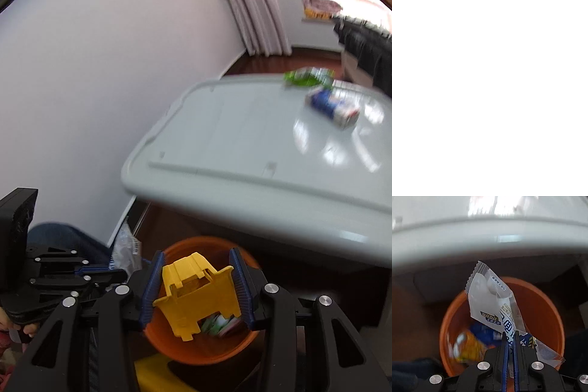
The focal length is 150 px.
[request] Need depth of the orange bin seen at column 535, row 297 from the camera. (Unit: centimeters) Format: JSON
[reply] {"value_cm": 30.9}
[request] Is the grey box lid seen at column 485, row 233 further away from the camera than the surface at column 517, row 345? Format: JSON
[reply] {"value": true}
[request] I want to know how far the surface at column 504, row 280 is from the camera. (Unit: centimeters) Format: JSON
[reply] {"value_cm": 29.2}
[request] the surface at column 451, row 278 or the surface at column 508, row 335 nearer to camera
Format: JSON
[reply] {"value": "surface at column 508, row 335"}
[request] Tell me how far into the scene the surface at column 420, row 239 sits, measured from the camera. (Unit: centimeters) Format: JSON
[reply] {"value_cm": 20.5}
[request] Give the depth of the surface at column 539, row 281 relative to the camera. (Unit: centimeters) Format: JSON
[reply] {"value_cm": 58.3}
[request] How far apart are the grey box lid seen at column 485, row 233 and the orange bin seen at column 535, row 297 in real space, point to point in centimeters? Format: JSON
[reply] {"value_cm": 16.8}
